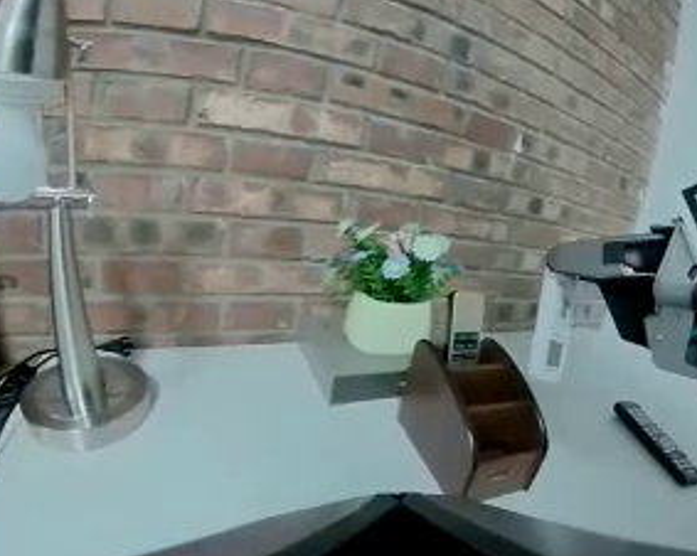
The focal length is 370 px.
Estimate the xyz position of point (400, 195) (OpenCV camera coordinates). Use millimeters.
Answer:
(83, -136, 603)

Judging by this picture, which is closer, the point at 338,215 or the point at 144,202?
the point at 144,202

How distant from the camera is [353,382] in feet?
1.51

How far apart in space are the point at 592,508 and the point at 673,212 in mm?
868

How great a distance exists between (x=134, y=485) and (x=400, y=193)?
0.53 metres

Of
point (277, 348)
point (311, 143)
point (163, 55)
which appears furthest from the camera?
point (277, 348)

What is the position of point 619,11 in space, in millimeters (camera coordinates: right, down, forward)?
(588, -633, 628)

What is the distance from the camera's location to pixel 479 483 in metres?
0.31

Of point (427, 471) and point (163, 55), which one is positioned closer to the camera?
point (427, 471)

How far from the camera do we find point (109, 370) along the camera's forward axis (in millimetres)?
422

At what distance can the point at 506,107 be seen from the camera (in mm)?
617

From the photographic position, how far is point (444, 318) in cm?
71.8

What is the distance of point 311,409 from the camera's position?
0.45 metres

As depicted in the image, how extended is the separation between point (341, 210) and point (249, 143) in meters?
0.17

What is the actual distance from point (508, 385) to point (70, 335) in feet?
1.56

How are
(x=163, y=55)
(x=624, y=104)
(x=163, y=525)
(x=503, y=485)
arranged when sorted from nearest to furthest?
1. (x=163, y=525)
2. (x=503, y=485)
3. (x=163, y=55)
4. (x=624, y=104)

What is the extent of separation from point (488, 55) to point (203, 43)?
45.2 centimetres

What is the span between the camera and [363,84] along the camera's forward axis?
1.726ft

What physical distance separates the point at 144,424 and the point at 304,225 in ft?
1.14

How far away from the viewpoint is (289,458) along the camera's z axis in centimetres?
36.5

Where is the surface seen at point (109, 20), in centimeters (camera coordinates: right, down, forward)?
(-30.1, -32.3, 38.7)

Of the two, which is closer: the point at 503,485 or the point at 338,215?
the point at 503,485

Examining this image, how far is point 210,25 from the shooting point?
433mm
